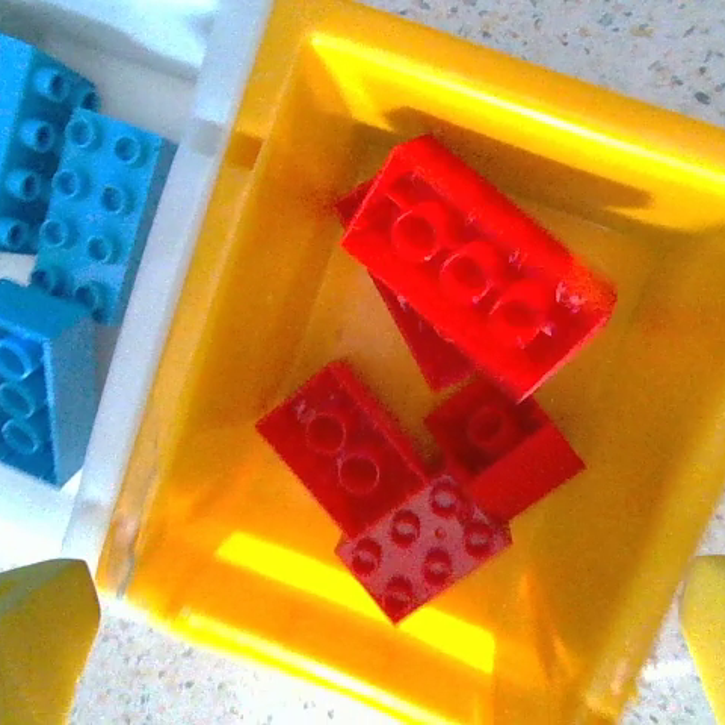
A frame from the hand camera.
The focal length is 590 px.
To find the white bin at 153,281 in a copy of this photo flipped top-to-bottom, should you look on the right or left?
(a) left
(b) right

(a) left

If a hand at the photo's centre reaches for the white bin at 153,281, does it go left or right?
(a) left
(b) right

(a) left

